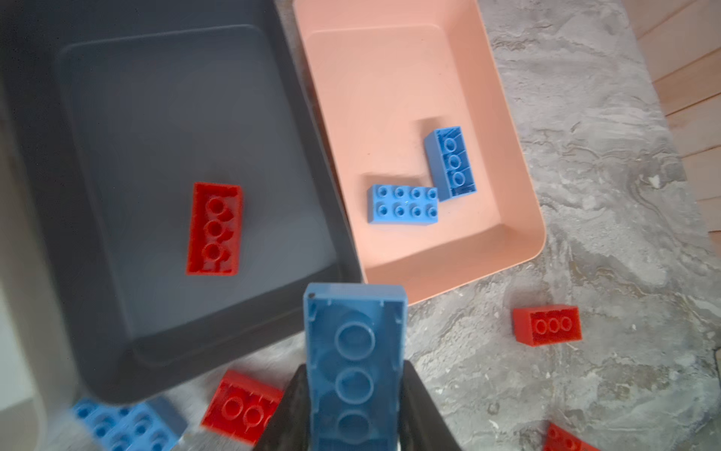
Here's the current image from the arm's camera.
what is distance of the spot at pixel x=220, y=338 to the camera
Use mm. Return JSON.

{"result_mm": 203}

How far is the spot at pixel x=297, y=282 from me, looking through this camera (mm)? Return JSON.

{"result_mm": 221}

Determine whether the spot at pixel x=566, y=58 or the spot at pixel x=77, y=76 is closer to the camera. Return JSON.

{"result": "spot at pixel x=77, y=76"}

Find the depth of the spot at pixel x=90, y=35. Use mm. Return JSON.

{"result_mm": 202}

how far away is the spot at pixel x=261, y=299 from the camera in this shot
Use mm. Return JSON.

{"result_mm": 213}

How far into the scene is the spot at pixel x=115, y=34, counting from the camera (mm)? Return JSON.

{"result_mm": 208}

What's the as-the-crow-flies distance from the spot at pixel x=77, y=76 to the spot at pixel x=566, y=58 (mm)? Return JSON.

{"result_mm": 531}

